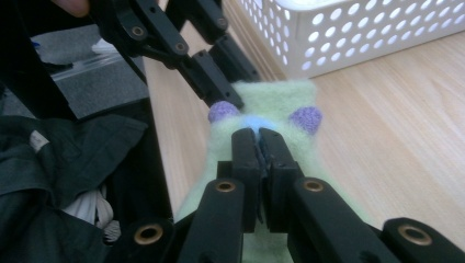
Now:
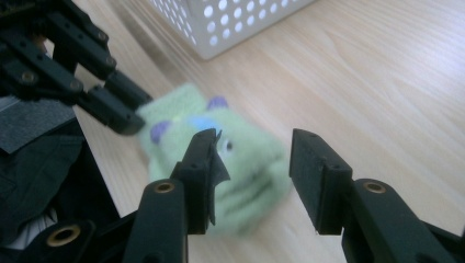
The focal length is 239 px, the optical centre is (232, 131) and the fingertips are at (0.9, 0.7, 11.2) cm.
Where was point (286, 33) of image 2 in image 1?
[384, 73]
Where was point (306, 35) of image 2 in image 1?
[407, 80]
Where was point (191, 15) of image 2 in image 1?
[295, 37]
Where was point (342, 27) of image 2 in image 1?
[454, 80]
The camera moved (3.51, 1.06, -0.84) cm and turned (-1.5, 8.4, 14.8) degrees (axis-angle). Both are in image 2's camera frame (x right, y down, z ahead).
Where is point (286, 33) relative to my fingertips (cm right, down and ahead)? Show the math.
In image 1: (384, 73)
Lens distortion: small
Without the rotation = (384, 73) rotated by (1.5, -8.4, -14.8) degrees = (321, 40)
Disparity in x = 321 - 286 = 35 px
Pixels from centre = 321 - 232 = 89 px
Depth = (focal length * move right - pixels from centre * move ahead) / disparity = (239 * 3.51 - 89 * (-0.84)) / 35 = (838.89 - (-74.76)) / 35 = 913.65 / 35 = 26.1 cm
Right of the camera = (x - centre x) * depth / focal length = (286 - 232) * 26.1 / 239 = 5.9 cm
Down from the camera = (y - centre y) * depth / focal length = (33 - 131) * 26.1 / 239 = -10.7 cm
From the fingertips = (right, down, depth) - fingertips = (5.9, -10.7, 26.1) - (0.9, 0.7, 11.2) = (5.0, -11.4, 14.9) cm
If I closed now, would that point be between the fingertips? no
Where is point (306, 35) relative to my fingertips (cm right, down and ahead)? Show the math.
In image 1: (407, 80)
Lens distortion: small
Without the rotation = (407, 80) rotated by (1.5, -8.4, -14.8) degrees = (342, 42)
Disparity in x = 342 - 306 = 36 px
Pixels from centre = 342 - 232 = 110 px
Depth = (focal length * move right - pixels from centre * move ahead) / disparity = (239 * 3.51 - 110 * (-0.84)) / 36 = (838.89 - (-92.4)) / 36 = 931.29 / 36 = 25.9 cm
Right of the camera = (x - centre x) * depth / focal length = (306 - 232) * 25.9 / 239 = 8.0 cm
Down from the camera = (y - centre y) * depth / focal length = (35 - 131) * 25.9 / 239 = -10.4 cm
From the fingertips = (right, down, depth) - fingertips = (8.0, -10.4, 25.9) - (0.9, 0.7, 11.2) = (7.1, -11.1, 14.7) cm
If I closed now, would that point be between the fingertips? no
